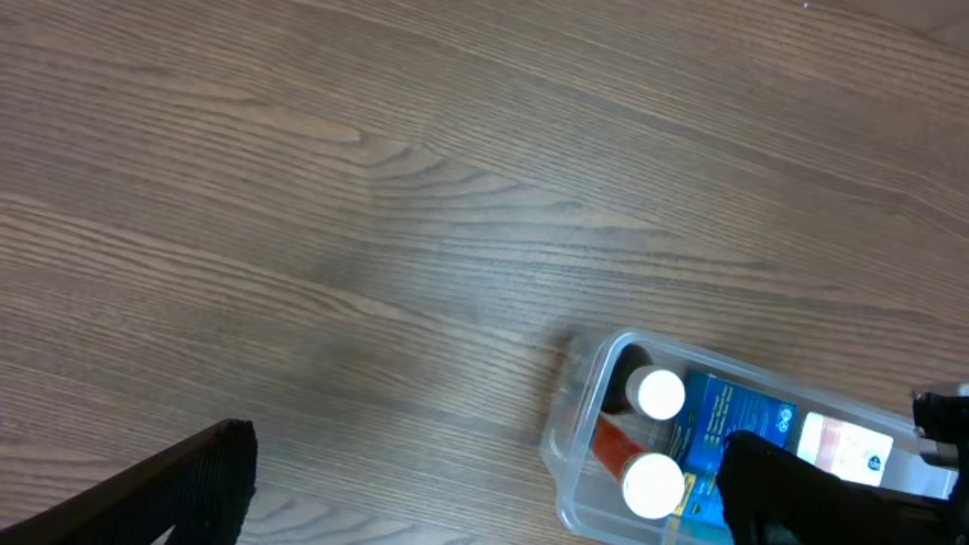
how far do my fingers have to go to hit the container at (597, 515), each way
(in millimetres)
Move the gripper 78 mm to the right, 232 mm down and 164 mm forward.
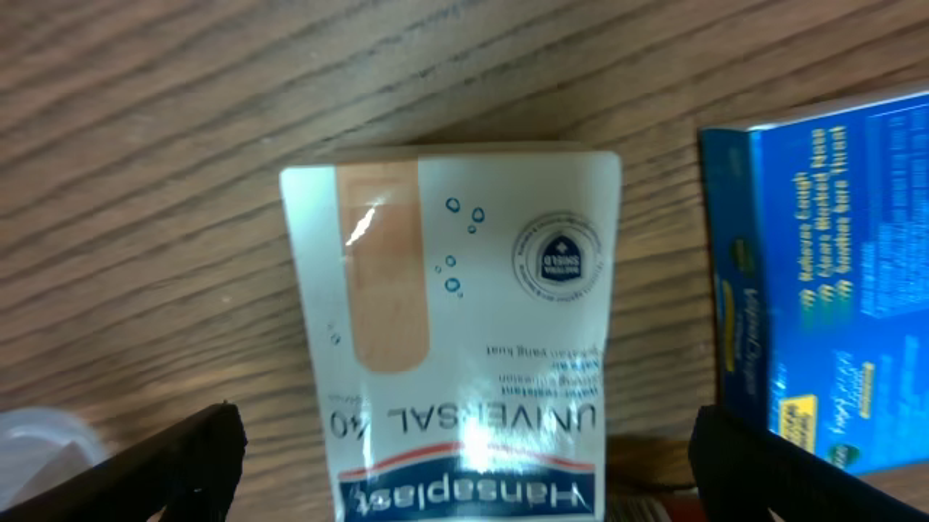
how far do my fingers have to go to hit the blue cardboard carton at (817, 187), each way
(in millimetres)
Move the gripper 90 mm to the right, 39 mm up and 44 mm forward.
